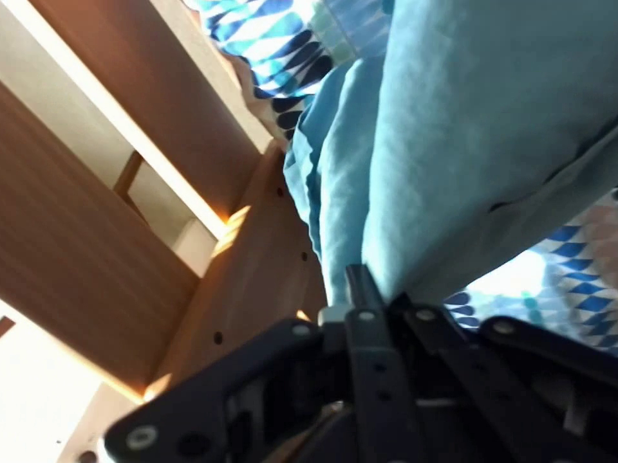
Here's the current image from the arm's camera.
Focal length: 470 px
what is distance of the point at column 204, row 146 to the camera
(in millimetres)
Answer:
524 millimetres or so.
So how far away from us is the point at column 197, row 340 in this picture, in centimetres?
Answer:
The camera is 43.3 centimetres from the point at column 197, row 340.
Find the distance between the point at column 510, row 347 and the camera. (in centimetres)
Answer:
That's 11.5 centimetres.
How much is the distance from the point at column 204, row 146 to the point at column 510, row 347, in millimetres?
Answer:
Around 458 millimetres, point to point.
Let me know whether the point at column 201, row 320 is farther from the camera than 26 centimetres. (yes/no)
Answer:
yes
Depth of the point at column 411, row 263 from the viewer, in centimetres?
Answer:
Roughly 14.5 centimetres from the viewpoint.
